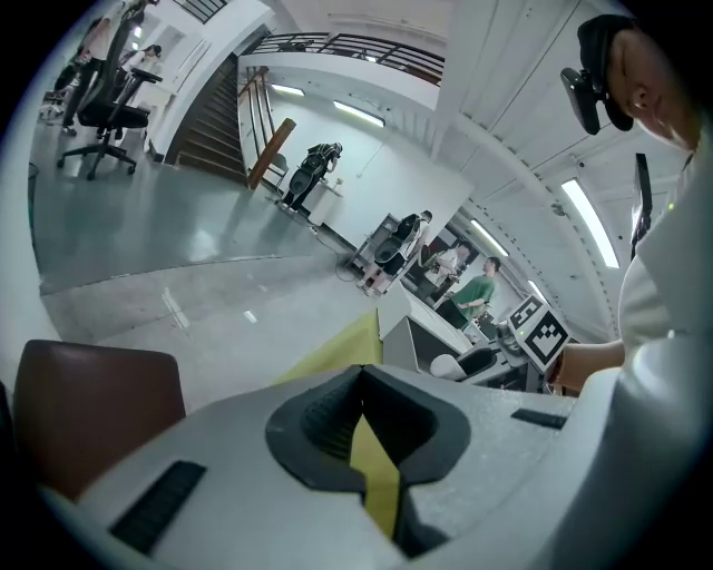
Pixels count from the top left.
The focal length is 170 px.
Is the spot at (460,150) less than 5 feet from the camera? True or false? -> false
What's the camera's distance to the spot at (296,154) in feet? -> I'd say 10.4 feet.
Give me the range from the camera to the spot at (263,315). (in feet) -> Approximately 3.6 feet.
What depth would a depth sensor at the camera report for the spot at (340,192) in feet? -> Depth: 10.5 feet.
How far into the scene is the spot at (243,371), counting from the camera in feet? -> The depth is 2.3 feet.
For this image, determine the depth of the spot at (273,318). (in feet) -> Estimated at 3.7 feet.
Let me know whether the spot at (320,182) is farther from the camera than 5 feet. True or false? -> true
